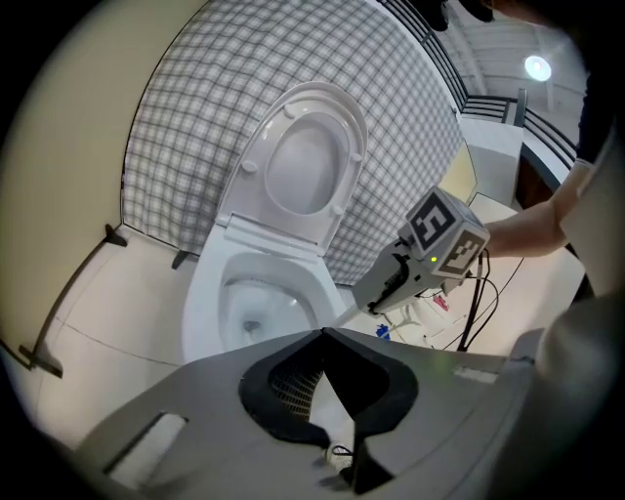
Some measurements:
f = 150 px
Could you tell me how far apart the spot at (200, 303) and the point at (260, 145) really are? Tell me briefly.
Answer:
Straight line: 37.7 centimeters.
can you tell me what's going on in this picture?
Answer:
a fisheye view from a gripper shows a white toilet with its lid up against a plaid-patterned wall, with a person's arm and another gripper with square markers on the right.
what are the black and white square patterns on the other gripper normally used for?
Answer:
tracking its position with a camera
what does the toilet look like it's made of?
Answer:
white ceramic, probably porcelain
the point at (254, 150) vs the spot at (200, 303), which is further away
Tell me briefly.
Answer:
That's the point at (254, 150).
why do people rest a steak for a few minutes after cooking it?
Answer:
so it keeps its juices
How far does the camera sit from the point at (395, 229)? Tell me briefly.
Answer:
It's roughly 106.0 centimeters from the lens.
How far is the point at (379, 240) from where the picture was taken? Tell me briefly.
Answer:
107.6 centimeters from the camera.
